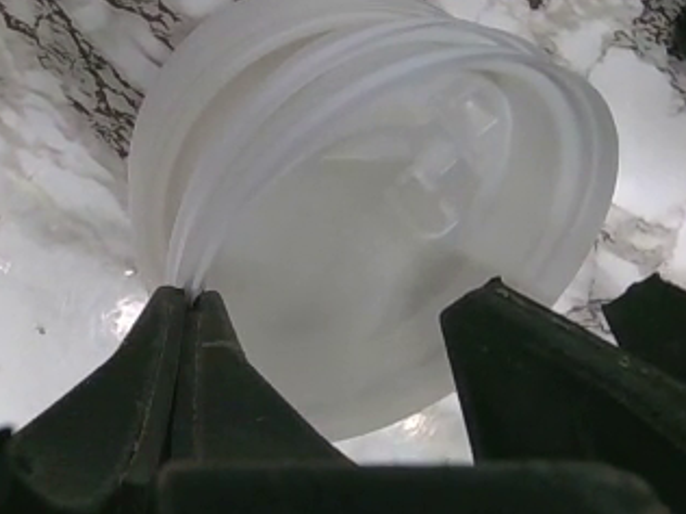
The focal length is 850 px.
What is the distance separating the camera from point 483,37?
167 mm

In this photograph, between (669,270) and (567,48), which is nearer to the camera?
(567,48)

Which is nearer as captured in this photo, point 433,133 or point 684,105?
point 433,133

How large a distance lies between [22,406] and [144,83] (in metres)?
0.094

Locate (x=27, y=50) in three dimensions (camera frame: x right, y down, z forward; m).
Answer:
(-0.076, -0.050, 0.195)

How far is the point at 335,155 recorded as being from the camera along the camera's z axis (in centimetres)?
15.7

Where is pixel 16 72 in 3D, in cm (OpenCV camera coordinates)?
(-7.9, -4.5, 19.5)

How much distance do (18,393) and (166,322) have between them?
0.119 m

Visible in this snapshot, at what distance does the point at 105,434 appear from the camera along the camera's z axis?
0.273ft

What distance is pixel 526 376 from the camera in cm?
14.8

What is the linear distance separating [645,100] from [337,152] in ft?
0.458

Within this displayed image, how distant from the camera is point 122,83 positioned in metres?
0.205

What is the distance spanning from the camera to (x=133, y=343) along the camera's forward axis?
113 mm

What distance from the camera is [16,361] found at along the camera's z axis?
21.9cm

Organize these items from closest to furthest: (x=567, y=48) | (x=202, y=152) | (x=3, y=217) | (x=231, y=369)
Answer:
(x=231, y=369) < (x=202, y=152) < (x=3, y=217) < (x=567, y=48)

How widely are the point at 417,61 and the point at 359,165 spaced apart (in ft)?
0.072

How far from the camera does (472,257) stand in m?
0.182

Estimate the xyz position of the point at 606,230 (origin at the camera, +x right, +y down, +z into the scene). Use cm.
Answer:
(7.9, -0.8, 27.1)

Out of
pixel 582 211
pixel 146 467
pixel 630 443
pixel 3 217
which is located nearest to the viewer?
pixel 146 467

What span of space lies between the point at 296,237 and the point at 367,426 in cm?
5.4

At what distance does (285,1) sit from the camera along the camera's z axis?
0.189 meters

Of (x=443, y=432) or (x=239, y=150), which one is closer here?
(x=239, y=150)
